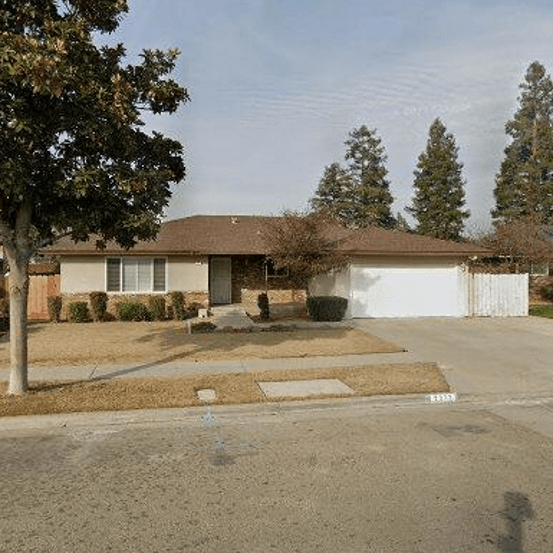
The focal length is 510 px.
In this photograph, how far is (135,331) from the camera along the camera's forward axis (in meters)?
16.4

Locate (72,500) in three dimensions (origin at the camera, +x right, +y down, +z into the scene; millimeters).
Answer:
(-1907, 2090, 4774)

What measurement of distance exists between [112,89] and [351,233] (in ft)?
55.9

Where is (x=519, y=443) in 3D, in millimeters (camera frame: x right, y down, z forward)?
(2980, 2048, 6431)

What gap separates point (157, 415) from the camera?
299 inches

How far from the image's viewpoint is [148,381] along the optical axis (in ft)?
31.2

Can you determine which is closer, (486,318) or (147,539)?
(147,539)

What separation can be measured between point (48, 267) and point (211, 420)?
28662mm

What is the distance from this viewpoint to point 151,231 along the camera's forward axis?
8.71 meters

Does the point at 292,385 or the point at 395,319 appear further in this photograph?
the point at 395,319

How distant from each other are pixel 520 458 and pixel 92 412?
576 centimetres

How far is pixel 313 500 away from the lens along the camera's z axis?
15.7ft

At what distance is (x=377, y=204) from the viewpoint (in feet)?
155

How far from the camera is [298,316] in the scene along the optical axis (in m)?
20.3

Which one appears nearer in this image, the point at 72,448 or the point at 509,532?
the point at 509,532

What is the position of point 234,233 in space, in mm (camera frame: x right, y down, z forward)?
(-2009, -2064, 24452)

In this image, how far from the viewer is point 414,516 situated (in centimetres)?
448

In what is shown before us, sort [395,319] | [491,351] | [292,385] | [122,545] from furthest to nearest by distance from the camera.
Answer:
[395,319]
[491,351]
[292,385]
[122,545]

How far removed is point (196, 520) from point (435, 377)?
6.58 metres

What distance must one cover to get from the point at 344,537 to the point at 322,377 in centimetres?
579

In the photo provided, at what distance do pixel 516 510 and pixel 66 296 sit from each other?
59.2ft

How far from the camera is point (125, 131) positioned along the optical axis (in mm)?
7783

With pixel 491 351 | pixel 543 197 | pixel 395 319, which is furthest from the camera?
pixel 543 197
